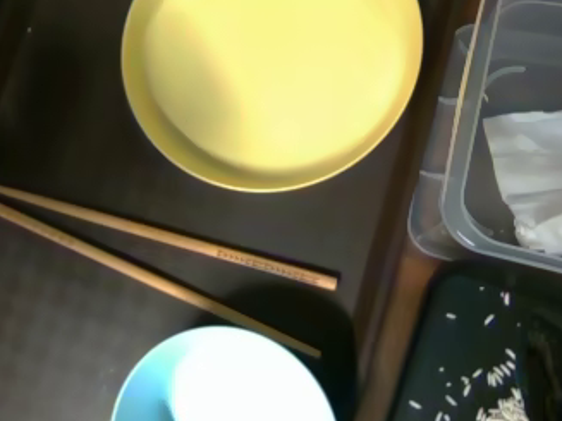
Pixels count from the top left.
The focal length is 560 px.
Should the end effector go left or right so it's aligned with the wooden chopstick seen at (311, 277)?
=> right
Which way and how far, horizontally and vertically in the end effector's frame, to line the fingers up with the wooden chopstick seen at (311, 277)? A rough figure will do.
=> right by 0.04 m / down by 0.13 m
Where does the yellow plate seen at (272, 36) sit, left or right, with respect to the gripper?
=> right
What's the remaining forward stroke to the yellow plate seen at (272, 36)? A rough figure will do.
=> 0.29 m
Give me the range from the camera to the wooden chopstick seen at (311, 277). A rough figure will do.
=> 0.33 m
